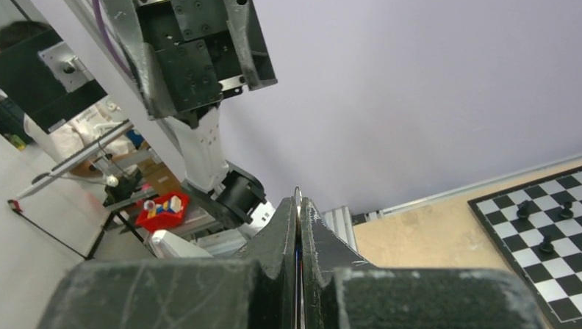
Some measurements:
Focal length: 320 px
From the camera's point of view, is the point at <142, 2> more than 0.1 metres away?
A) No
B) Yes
B)
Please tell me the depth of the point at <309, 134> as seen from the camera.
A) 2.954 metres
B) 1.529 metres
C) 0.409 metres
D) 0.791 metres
D)
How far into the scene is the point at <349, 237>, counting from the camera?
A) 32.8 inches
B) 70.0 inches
A)
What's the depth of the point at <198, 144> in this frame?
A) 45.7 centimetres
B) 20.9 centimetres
A)
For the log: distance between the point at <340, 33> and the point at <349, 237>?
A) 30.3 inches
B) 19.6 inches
B)
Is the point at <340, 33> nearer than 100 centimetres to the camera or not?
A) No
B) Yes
B)
